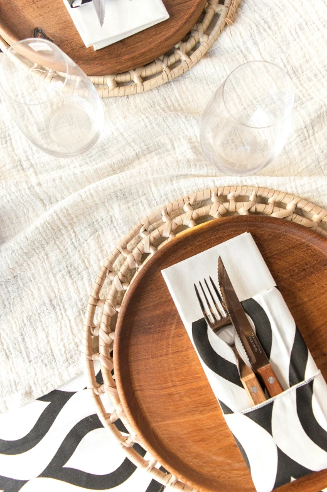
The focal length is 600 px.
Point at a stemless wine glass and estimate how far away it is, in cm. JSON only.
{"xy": [248, 118], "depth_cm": 62.5}
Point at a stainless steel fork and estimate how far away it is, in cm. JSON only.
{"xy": [220, 331], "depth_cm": 56.4}
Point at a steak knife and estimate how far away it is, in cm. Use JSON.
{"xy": [246, 333], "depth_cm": 55.9}
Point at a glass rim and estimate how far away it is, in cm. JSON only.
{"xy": [265, 63], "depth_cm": 57.9}
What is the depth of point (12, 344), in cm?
66.3
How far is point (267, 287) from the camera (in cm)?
57.9
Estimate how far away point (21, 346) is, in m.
0.663
